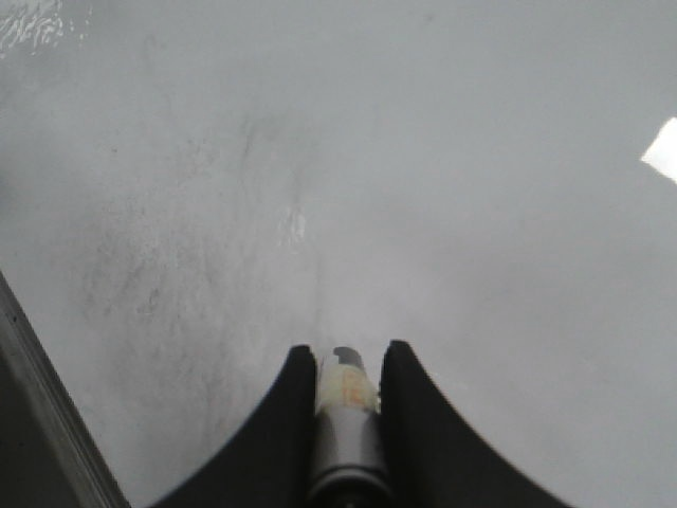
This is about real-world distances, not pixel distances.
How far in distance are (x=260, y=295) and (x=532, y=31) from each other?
15.9cm

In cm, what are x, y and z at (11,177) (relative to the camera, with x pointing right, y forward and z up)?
(-19.2, 30.2, 3.8)

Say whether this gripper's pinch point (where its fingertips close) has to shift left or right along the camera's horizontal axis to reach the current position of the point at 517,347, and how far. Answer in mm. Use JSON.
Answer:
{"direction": "right", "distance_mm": 63}

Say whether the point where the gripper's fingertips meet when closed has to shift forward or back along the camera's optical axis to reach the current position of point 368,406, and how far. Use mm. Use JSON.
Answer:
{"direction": "back", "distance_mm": 25}

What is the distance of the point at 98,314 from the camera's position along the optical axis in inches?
10.11

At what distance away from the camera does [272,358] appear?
22.1 cm

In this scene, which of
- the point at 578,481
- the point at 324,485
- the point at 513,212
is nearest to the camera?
the point at 324,485

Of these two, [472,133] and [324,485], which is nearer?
[324,485]

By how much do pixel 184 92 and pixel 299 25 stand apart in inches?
2.74

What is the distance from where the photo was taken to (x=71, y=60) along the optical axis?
1.014 feet

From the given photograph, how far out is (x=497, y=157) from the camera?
206 mm

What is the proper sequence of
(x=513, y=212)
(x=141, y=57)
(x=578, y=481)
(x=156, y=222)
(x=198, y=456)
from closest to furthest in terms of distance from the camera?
(x=578, y=481) → (x=513, y=212) → (x=198, y=456) → (x=156, y=222) → (x=141, y=57)

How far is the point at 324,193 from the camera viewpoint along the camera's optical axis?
23.1cm

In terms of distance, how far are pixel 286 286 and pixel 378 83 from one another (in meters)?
0.100

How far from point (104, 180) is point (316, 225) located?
128mm

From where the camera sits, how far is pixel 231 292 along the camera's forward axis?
235 millimetres

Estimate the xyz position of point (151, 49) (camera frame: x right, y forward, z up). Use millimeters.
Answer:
(-105, 288, 107)

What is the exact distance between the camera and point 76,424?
24.5cm

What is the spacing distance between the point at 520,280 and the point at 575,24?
0.344ft

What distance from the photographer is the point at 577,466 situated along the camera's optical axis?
6.82 inches

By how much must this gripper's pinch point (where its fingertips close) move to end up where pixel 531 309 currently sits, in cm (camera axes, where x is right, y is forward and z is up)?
(6.8, 7.2, 0.8)

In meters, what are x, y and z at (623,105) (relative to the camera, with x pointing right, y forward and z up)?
(0.104, 0.194, 0.051)

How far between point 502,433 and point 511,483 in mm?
129

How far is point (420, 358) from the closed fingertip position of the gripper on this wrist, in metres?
0.088

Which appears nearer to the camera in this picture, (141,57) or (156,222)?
(156,222)

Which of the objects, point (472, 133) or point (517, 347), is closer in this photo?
point (517, 347)

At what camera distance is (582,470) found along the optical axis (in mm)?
172
